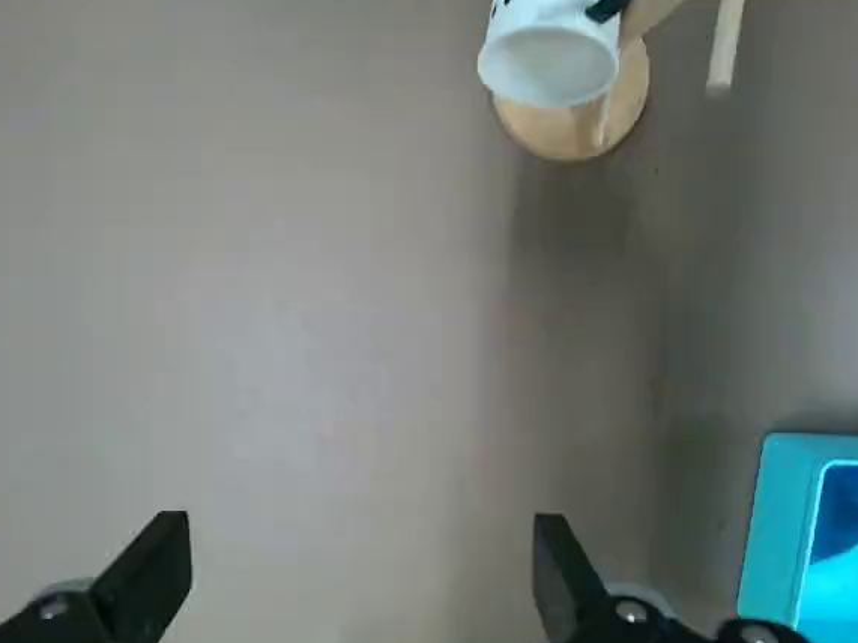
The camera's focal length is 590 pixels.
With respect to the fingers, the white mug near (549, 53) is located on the right.
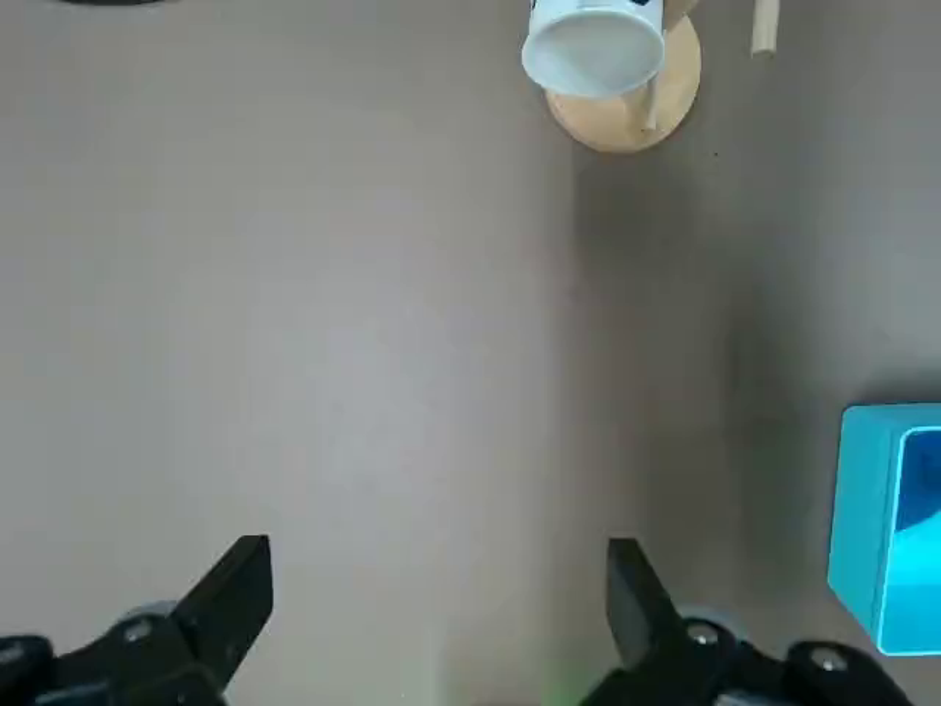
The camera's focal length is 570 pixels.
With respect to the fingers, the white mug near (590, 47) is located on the right.
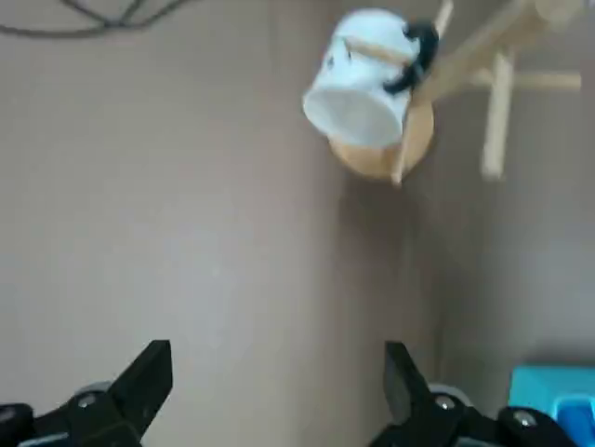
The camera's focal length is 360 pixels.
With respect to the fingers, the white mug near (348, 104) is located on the right.
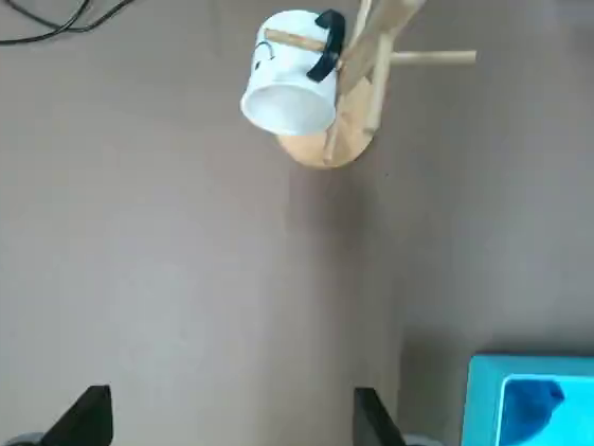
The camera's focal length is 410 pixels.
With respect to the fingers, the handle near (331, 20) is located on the right.
